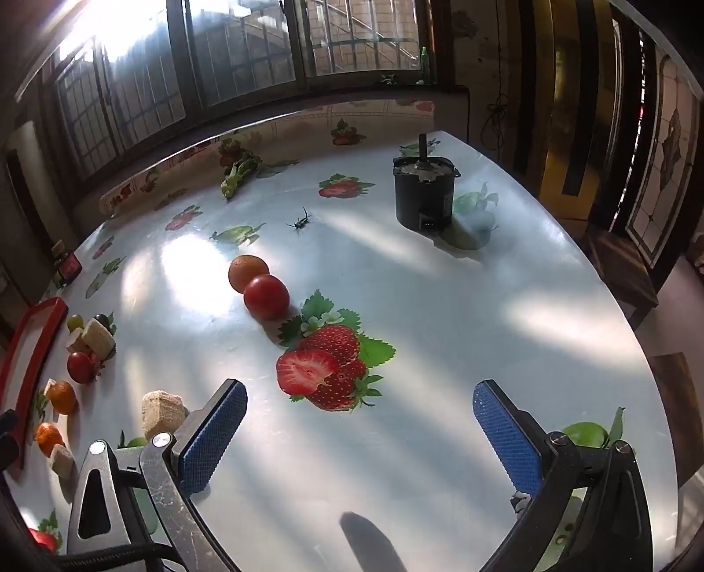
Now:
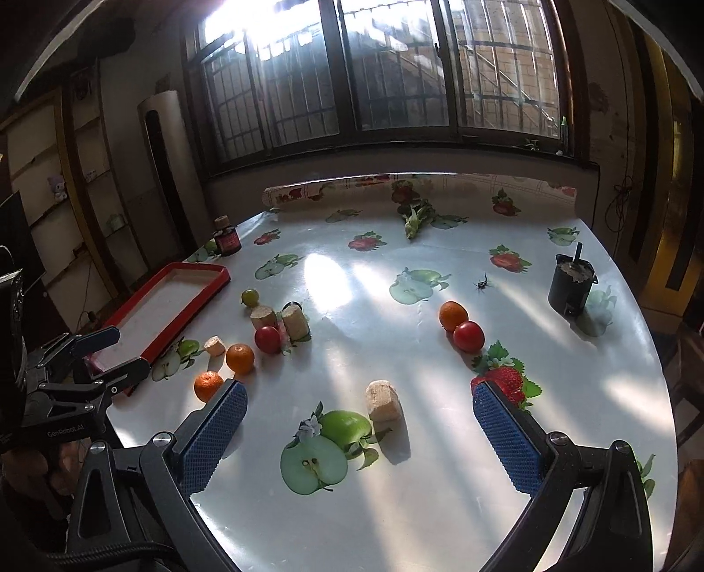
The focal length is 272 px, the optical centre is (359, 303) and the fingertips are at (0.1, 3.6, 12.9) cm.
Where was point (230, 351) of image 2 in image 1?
[51, 393]
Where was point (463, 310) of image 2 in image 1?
[259, 262]
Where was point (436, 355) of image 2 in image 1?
[232, 335]
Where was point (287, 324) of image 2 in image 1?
[88, 344]
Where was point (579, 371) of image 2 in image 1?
[456, 301]
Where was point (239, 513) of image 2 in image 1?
out of view
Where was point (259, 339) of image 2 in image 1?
[71, 370]
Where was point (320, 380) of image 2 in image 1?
[120, 403]
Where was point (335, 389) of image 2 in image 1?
[132, 411]
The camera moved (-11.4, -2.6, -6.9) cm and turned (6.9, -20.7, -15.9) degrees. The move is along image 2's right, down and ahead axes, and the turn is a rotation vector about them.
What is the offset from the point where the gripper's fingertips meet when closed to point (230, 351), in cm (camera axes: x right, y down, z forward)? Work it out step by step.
Match in image 1: (51, 393)
Lens distortion: too large to triangulate
Depth ≈ 28.4 cm
Right of the camera ≈ -14.8 cm
Down from the camera ≈ 5.6 cm
From the fingertips = (right, down, depth) - fingertips = (-14.8, 5.6, 28.4) - (0.1, 3.6, 12.9) = (-14.9, 2.0, 15.5) cm
Between the fingers? no
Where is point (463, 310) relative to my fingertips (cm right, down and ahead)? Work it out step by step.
Match in image 1: (259, 262)
Lens distortion: too large to triangulate
Depth ≈ 28.9 cm
Right of the camera ≈ 11.7 cm
Down from the camera ≈ 0.8 cm
From the fingertips = (right, down, depth) - fingertips = (11.7, 0.8, 28.9) - (0.1, 3.6, 12.9) = (11.6, -2.8, 16.0) cm
Between the fingers? no
